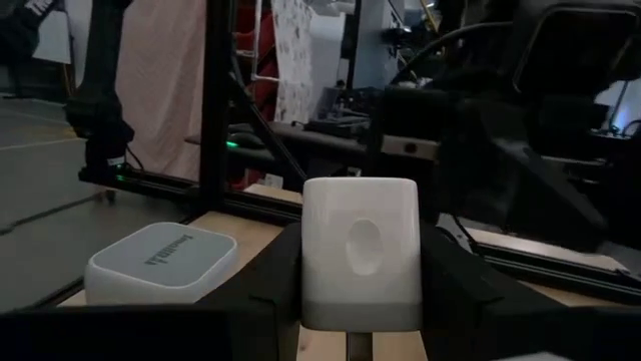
Does a 2 inches opening suffice to grasp the USB seen at (362, 250) across its width?
yep
